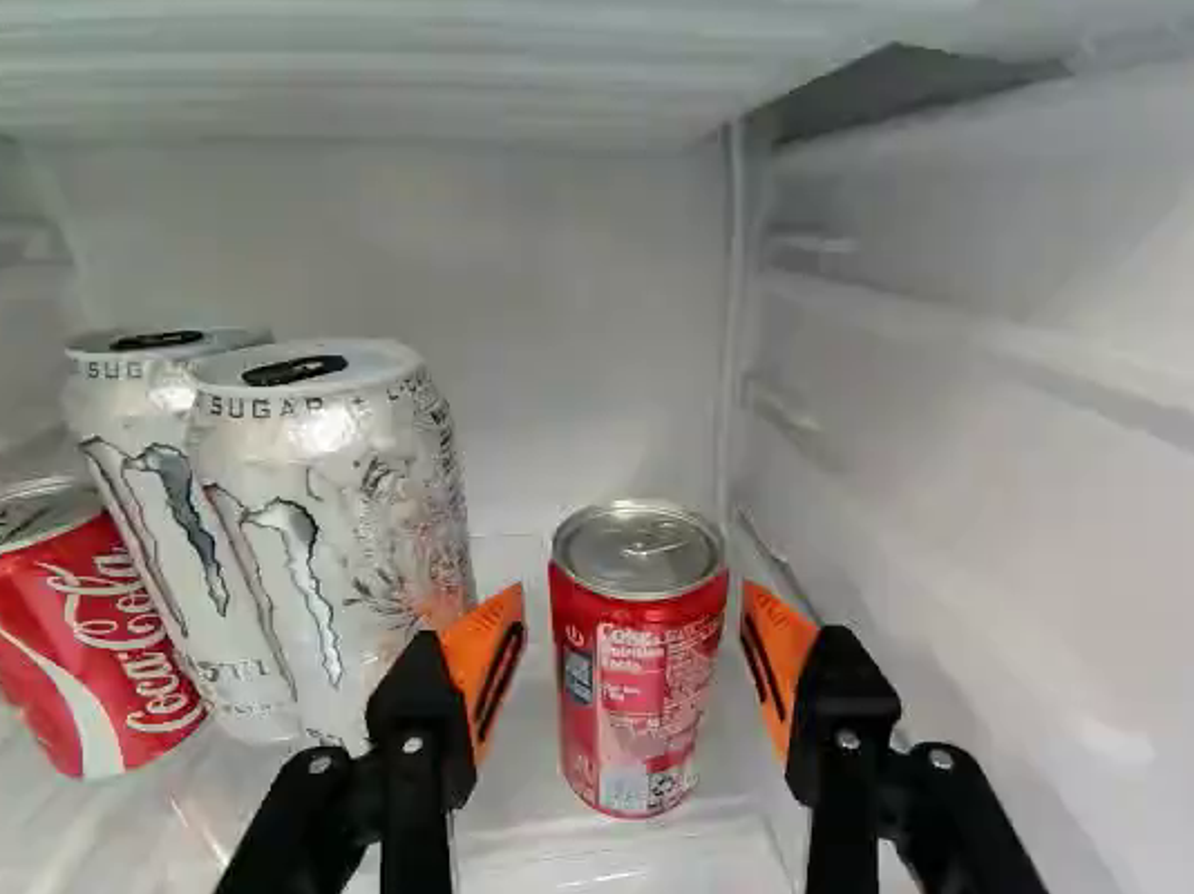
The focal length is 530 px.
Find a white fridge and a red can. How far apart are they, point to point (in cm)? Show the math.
White fridge: pixel (975, 358), depth ≈ 17.3 cm
Red can: pixel (638, 566), depth ≈ 15.8 cm
Offset across the image ≈ 12.9 cm
Depth offset = 17.3 − 15.8 = 1.5 cm
Total distance = √(offset across the image² + depth offset²) = √(12.9² + 1.5²) = 13.0 cm
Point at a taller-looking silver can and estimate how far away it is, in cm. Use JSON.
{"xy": [130, 385], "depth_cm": 14.3}
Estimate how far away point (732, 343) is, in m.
0.351
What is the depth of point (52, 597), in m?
0.166
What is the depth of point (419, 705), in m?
0.119
